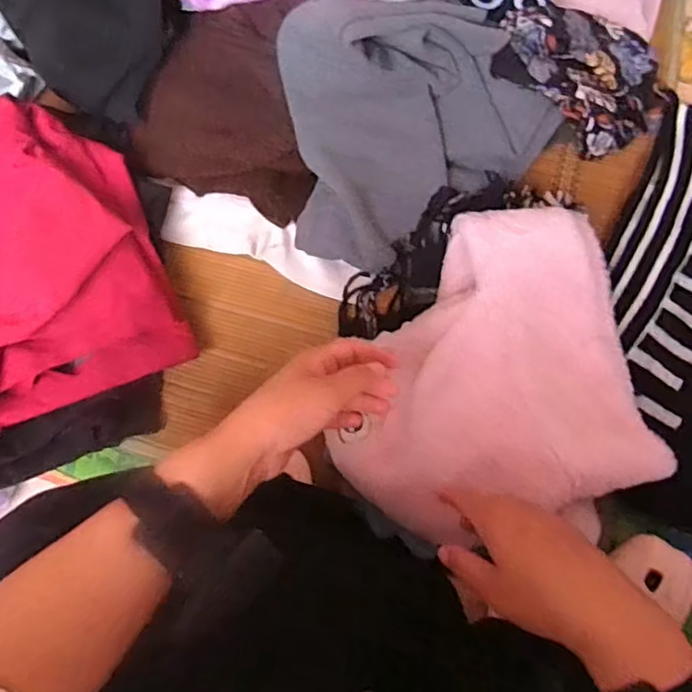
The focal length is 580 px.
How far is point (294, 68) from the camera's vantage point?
585 millimetres

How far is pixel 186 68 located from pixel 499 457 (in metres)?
0.532

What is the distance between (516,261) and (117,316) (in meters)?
0.385

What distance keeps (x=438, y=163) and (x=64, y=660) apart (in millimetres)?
515

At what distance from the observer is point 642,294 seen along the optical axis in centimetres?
57.9

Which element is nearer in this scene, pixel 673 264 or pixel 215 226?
pixel 673 264

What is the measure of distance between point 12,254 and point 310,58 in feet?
1.177

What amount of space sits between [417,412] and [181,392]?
10.08 inches

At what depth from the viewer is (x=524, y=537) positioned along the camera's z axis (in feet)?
1.208

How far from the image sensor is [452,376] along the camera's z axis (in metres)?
0.504

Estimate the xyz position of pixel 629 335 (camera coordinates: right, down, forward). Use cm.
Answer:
(27.5, -1.5, 57.1)

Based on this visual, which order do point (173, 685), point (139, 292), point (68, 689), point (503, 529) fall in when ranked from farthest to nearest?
point (139, 292), point (173, 685), point (503, 529), point (68, 689)

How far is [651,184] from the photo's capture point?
0.615m

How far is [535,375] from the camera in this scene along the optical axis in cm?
48.8

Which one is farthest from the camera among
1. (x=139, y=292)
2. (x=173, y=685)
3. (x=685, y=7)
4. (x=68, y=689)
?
(x=685, y=7)

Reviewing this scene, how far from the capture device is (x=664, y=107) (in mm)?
659

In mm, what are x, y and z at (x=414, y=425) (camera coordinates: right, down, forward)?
(58, 63, 507)

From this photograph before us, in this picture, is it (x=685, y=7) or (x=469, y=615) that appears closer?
(x=469, y=615)

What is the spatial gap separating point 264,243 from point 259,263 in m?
0.025

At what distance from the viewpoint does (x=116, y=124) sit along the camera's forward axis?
0.634m

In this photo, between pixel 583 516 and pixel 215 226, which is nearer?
pixel 583 516

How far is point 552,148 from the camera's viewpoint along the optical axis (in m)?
0.669

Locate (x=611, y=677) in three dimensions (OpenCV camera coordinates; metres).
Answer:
(0.131, 0.160, 0.313)
